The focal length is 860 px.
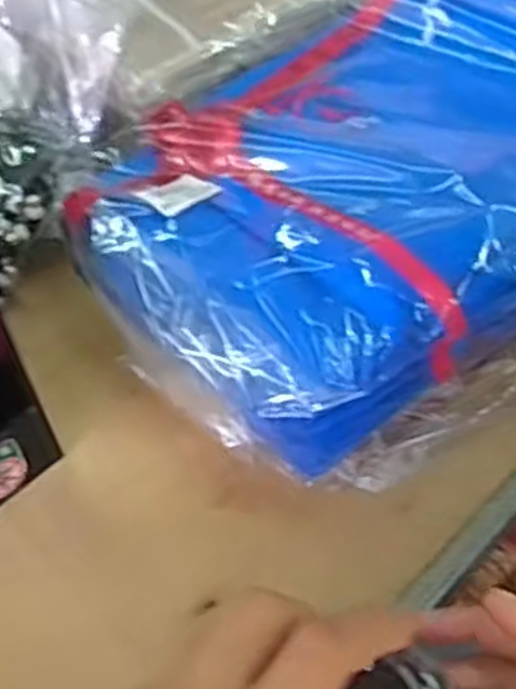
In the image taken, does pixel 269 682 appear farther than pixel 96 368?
No

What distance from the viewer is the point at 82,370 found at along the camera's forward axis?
53.0cm

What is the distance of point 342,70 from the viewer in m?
0.49

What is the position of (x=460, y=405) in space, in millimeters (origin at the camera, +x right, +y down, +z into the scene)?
(108, 33, 456)

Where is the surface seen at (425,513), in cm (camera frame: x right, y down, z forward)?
(9.0, 9.1, 45.8)

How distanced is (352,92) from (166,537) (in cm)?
26.4

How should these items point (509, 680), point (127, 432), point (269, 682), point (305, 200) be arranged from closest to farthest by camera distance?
point (269, 682)
point (509, 680)
point (305, 200)
point (127, 432)

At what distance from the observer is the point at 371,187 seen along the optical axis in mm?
436

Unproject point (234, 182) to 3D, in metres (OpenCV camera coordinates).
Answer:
(-0.012, -0.083, 0.450)

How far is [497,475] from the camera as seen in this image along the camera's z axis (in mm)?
459

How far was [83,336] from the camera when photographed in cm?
54.1

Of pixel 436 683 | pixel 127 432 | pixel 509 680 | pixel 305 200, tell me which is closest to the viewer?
pixel 436 683

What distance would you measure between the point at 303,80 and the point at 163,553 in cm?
27.2

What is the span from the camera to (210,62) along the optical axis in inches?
20.71

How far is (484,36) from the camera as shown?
0.49 meters

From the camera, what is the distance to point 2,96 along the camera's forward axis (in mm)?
564

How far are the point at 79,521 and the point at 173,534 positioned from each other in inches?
2.03

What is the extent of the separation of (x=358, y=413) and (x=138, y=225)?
0.14 m

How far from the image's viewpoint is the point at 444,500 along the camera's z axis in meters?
0.46

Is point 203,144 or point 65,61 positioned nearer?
point 203,144

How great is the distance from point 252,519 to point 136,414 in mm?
94

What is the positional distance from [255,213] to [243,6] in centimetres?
18.0

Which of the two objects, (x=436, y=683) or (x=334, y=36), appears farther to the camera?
(x=334, y=36)
